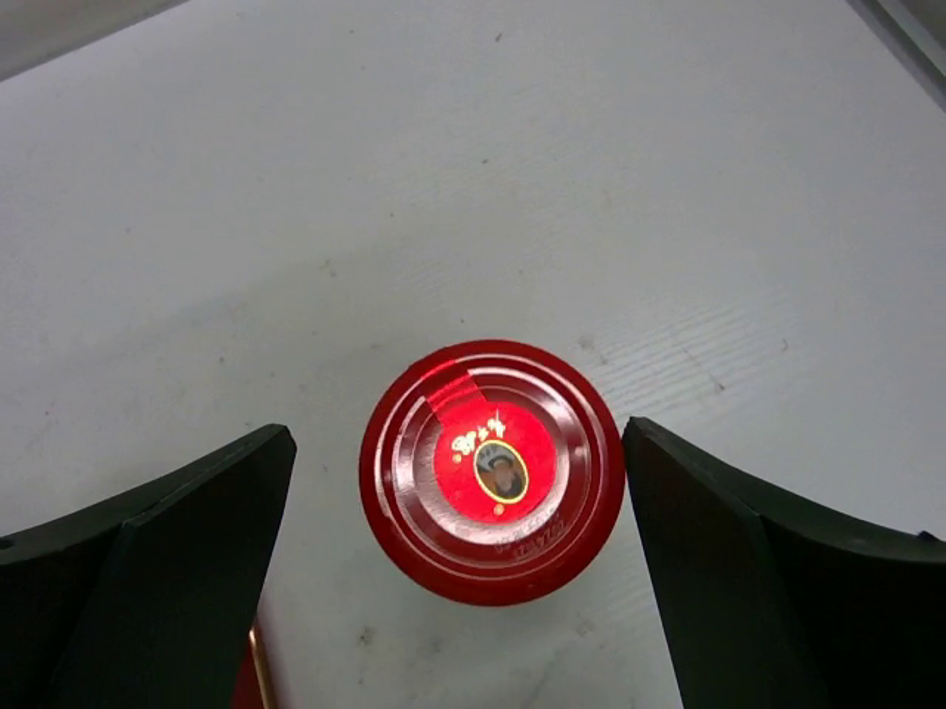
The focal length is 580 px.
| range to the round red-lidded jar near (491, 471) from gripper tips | 0.5 inches |
